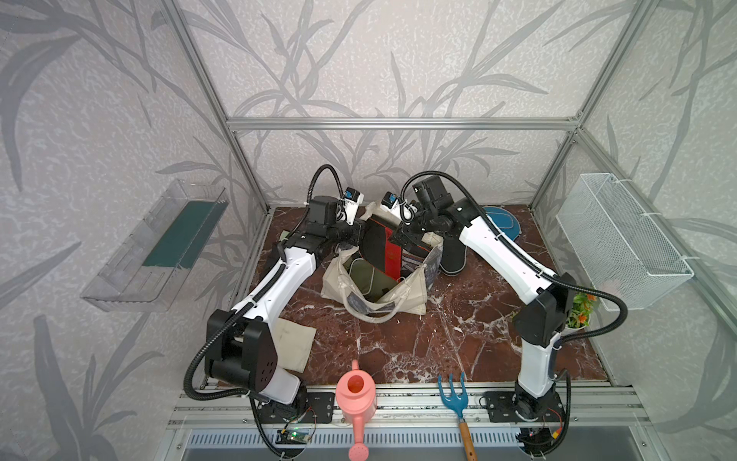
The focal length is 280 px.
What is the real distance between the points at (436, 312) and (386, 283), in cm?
19.5
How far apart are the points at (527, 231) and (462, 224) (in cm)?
73.0
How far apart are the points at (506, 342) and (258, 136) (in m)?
1.08
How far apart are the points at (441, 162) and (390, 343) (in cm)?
69.6
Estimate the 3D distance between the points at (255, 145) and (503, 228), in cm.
98.9
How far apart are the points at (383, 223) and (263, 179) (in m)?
0.60
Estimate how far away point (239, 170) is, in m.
1.08
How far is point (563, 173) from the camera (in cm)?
108.7
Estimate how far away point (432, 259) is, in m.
0.74
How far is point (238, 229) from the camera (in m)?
1.08
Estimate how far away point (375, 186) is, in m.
1.19
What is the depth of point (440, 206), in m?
0.63
